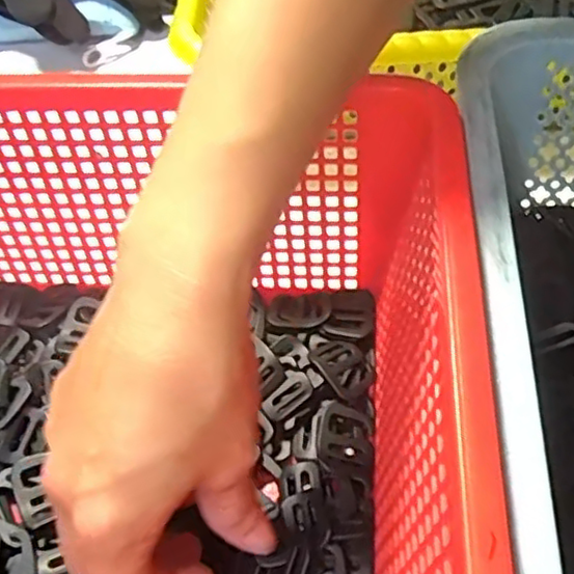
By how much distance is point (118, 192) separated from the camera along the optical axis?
334 millimetres

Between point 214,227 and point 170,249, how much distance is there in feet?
0.049

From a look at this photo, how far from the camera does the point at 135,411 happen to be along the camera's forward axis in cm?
21.0

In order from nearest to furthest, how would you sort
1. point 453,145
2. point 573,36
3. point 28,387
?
1. point 453,145
2. point 573,36
3. point 28,387

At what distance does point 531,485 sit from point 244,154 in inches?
4.84

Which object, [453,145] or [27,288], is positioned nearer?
[453,145]

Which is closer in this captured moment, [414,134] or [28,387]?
[414,134]

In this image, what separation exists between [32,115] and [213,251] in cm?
15.2

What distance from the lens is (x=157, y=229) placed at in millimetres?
211

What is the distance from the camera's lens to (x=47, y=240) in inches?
14.17

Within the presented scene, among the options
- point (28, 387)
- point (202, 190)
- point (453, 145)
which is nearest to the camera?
point (202, 190)

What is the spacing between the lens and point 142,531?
8.67 inches

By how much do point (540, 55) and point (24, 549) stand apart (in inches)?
12.22

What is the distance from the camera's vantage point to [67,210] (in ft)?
1.131

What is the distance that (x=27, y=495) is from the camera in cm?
31.5

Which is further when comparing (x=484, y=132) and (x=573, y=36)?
(x=573, y=36)

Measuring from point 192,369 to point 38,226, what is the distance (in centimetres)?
18.3

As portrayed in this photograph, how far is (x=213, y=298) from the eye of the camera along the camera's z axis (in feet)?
0.678

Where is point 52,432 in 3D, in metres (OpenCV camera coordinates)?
(-0.078, 0.048, 0.240)

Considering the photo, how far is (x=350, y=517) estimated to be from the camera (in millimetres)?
295

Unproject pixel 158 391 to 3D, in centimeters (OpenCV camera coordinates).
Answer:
(-3.8, 3.0, 21.0)

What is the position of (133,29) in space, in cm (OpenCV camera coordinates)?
(-11.6, -19.5, 51.5)

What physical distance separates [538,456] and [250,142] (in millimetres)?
122
